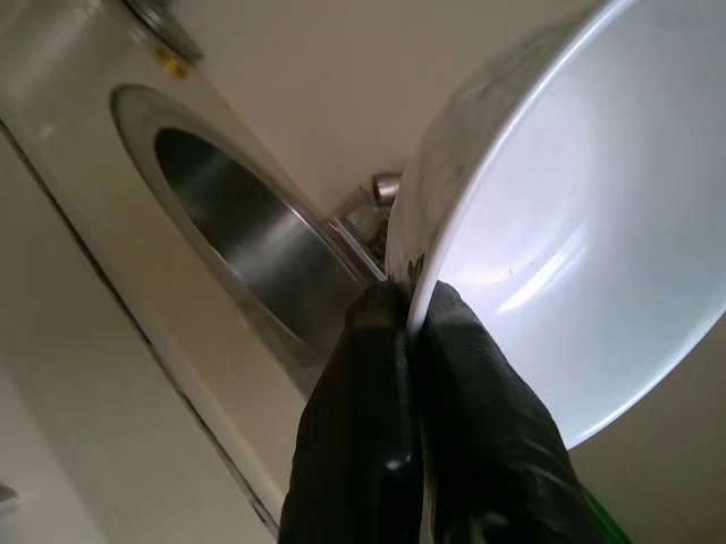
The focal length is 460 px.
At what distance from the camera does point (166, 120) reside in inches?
18.83

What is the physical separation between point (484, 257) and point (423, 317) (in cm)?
9.0

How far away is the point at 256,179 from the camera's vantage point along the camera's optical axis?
0.654 m

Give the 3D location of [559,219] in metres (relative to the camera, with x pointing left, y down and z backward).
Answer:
(-0.070, -0.017, -0.163)

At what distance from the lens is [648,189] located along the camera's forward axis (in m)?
0.155

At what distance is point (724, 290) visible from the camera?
15.2 centimetres

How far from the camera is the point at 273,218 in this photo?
2.247ft

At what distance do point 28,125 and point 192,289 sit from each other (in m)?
0.119

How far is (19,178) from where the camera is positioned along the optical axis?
22.7cm

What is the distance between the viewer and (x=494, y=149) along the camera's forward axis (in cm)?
6.2

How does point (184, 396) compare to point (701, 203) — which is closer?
point (701, 203)

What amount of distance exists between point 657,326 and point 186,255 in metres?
0.239

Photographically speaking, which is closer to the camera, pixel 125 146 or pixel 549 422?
pixel 549 422

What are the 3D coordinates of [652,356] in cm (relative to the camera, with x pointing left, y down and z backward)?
(-10.2, 3.2, -16.1)

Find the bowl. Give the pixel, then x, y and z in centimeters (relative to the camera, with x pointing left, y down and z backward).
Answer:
[568, 237], at (-7.5, -1.0, -16.7)

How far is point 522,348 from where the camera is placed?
0.165 metres

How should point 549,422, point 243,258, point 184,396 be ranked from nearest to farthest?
point 549,422 < point 184,396 < point 243,258

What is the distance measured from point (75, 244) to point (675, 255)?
0.829 feet
